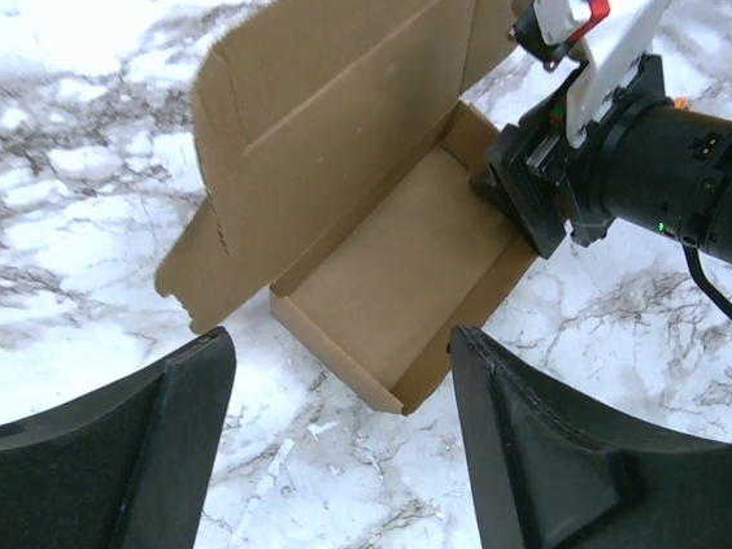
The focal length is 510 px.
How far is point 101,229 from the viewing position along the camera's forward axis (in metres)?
0.302

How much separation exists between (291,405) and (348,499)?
0.215 ft

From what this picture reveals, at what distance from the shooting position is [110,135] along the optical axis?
31.5 cm

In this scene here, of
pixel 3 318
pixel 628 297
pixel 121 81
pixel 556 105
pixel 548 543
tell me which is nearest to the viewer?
pixel 548 543

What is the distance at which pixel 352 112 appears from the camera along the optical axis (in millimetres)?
226

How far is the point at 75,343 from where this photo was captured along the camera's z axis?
28.5cm

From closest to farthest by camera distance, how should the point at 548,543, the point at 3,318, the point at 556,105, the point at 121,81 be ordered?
1. the point at 548,543
2. the point at 556,105
3. the point at 3,318
4. the point at 121,81

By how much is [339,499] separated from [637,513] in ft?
0.907

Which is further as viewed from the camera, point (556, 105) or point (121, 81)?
point (121, 81)

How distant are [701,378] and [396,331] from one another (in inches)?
9.99

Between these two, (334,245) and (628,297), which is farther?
(628,297)

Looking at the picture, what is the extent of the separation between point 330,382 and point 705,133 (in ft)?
0.767

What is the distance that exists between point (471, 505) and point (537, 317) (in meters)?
0.136

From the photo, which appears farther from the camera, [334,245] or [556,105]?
[334,245]

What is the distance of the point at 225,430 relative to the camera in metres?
0.295

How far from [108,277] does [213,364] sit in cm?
20.6

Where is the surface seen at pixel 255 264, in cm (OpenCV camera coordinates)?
(-5.2, -0.5, 23.7)

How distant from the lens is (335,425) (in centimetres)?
31.2

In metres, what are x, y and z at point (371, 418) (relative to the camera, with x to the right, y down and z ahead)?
(0.004, 0.090, 0.318)

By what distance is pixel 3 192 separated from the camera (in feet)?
0.958

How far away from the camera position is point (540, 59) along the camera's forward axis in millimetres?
209

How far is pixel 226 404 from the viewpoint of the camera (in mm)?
140

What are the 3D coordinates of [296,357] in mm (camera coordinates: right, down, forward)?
(-43, 51, 315)
